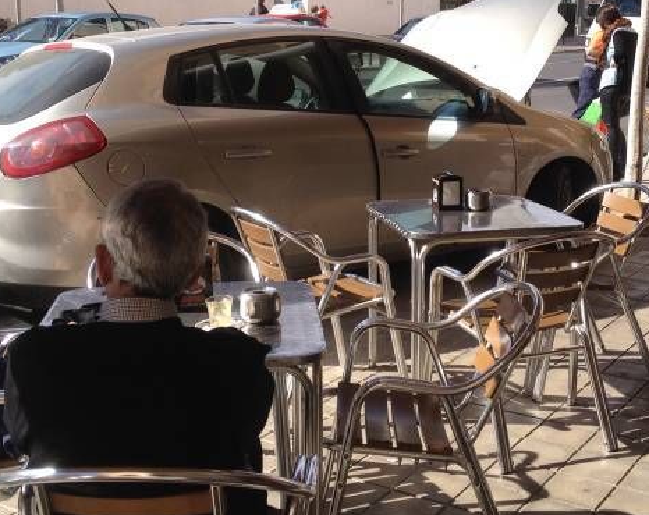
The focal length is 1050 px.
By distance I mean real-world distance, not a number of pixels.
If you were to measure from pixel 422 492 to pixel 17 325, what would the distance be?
309 cm

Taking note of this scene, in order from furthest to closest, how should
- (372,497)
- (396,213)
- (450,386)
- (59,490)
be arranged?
1. (396,213)
2. (372,497)
3. (450,386)
4. (59,490)

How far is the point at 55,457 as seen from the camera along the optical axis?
222 centimetres

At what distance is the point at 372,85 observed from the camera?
21.1 feet

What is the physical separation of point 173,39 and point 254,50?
0.47m

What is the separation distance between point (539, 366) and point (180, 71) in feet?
7.99

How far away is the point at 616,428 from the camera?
4.47m

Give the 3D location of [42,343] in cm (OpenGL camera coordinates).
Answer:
(-57, -17, -220)

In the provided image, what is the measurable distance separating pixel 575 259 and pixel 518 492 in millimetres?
992

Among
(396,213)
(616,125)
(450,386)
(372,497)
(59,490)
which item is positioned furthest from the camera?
(616,125)

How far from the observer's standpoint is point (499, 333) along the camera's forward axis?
3498 mm

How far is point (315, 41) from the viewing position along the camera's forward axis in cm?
616

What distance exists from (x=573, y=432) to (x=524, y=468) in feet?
1.47

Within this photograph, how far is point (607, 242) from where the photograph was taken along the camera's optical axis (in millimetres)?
4454

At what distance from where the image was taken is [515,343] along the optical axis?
3.12m

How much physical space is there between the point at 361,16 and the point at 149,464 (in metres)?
43.0

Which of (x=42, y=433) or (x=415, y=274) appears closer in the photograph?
(x=42, y=433)

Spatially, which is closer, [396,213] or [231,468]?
[231,468]

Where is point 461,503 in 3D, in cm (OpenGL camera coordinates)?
(49, -88, -381)

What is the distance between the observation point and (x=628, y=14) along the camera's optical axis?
86.6 ft

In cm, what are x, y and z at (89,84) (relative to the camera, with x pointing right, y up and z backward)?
(-118, 88, -537)

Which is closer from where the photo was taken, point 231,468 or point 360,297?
point 231,468

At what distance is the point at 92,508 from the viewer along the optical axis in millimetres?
2167
